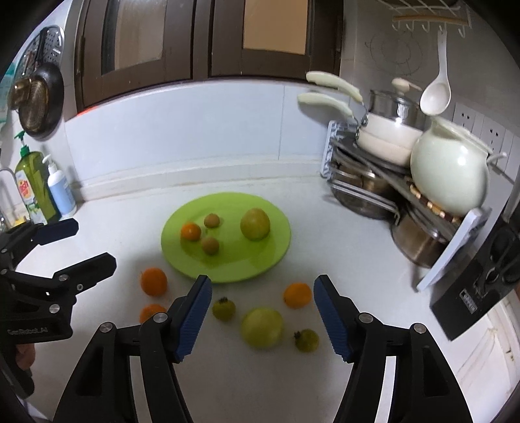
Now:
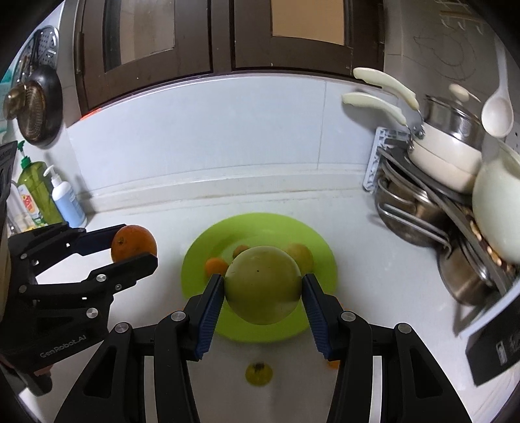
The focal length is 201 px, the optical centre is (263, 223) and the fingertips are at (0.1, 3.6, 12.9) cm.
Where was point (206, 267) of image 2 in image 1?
[181, 235]
